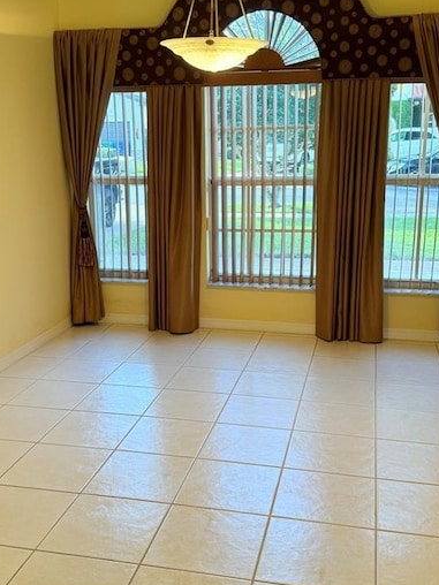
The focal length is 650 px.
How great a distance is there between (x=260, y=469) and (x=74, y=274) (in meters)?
2.89

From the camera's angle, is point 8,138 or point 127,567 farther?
point 8,138

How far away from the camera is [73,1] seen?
5103 millimetres

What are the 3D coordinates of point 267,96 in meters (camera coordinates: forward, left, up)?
(5.02, -0.37, 1.50)

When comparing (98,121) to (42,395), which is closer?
(42,395)

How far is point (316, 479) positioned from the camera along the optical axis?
9.84ft

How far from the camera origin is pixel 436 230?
4975mm

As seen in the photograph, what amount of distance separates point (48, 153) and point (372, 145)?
7.99 feet

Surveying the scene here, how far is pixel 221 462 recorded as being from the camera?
3.16 meters

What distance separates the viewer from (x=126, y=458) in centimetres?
319

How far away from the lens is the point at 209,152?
5.22 metres

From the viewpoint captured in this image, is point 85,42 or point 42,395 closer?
point 42,395

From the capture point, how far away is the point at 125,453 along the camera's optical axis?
324 cm

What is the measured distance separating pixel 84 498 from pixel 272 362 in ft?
6.89

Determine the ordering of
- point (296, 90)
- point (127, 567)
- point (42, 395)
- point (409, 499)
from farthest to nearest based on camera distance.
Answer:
point (296, 90)
point (42, 395)
point (409, 499)
point (127, 567)

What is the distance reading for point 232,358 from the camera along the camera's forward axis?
4725mm

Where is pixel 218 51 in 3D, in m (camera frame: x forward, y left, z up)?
(3.26, 0.01, 1.20)

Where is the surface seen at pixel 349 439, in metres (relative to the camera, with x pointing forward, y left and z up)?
(3.41, -0.68, -0.76)

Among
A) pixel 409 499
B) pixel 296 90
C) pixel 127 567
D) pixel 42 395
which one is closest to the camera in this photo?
pixel 127 567

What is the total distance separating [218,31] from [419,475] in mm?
3353

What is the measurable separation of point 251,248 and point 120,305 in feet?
4.06

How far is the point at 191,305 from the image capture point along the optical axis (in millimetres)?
5332

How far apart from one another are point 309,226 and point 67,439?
266 centimetres
